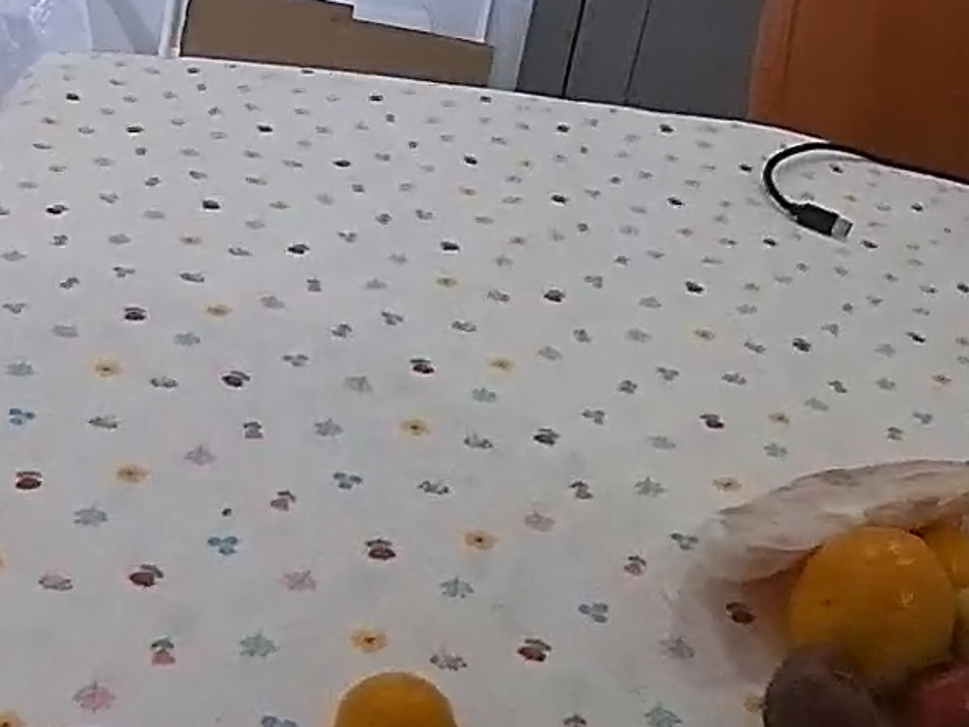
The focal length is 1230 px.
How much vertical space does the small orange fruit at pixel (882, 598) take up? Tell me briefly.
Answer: It's 3.4 centimetres tall.
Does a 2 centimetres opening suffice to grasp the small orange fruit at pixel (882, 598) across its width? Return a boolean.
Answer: False
